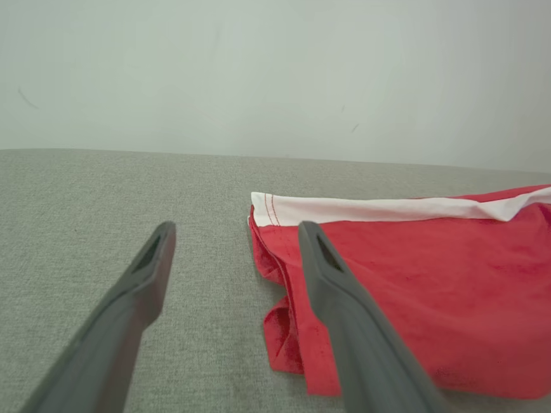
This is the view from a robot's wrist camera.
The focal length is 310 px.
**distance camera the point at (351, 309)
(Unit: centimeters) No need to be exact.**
Close to 8 cm.

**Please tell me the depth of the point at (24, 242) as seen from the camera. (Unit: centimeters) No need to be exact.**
20 cm from the camera.

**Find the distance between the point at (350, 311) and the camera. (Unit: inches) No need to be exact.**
Roughly 3 in.

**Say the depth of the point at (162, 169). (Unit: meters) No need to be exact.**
Somewhere near 0.32 m.

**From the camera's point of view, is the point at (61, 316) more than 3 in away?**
yes

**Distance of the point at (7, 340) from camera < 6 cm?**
no

